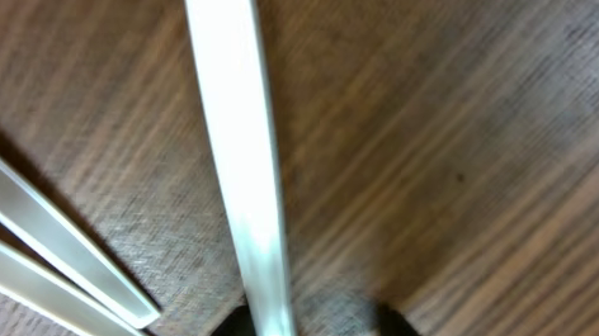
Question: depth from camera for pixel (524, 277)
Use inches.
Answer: Approx. 3.5 inches.

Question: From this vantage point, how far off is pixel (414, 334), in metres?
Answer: Approx. 0.076 metres.

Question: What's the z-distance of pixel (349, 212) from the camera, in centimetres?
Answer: Approx. 8.7 centimetres.

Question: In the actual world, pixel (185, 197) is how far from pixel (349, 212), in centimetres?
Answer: Approx. 3.5 centimetres.

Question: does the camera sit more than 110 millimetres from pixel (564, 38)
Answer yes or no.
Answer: No.

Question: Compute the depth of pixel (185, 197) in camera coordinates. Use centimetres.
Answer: Approx. 8.9 centimetres.

